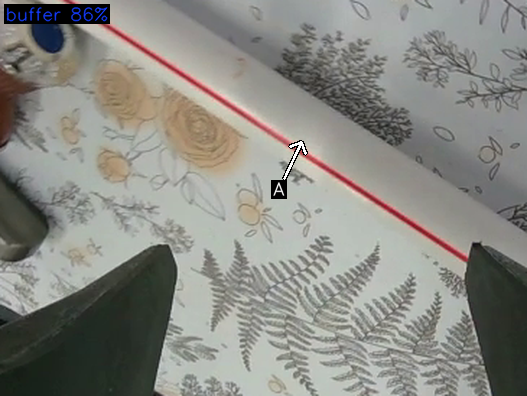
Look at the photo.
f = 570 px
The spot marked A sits six centimetres from the gripper's fingertips.
